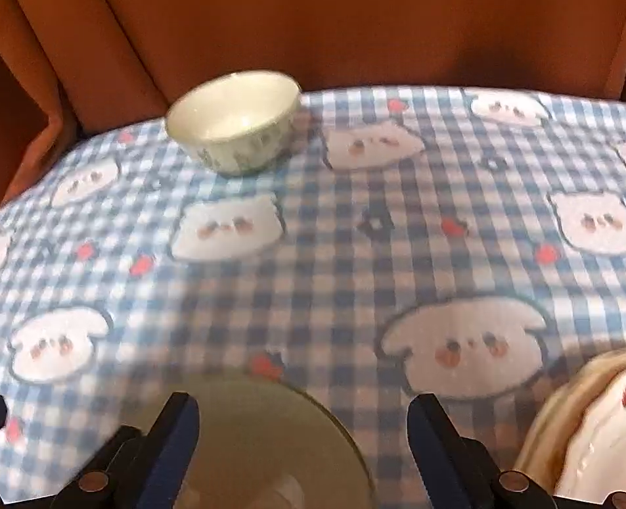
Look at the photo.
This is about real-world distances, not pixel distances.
dist the spot at (x=169, y=173) to the spot at (x=571, y=58): 48 centimetres
sensor-to-spot at (x=5, y=500) distance: 20 centimetres
distance from camera to the spot at (x=284, y=287): 29 centimetres
nearer item, the spot at (x=391, y=459) vs the spot at (x=262, y=184): the spot at (x=391, y=459)
camera depth of the spot at (x=169, y=173): 40 centimetres
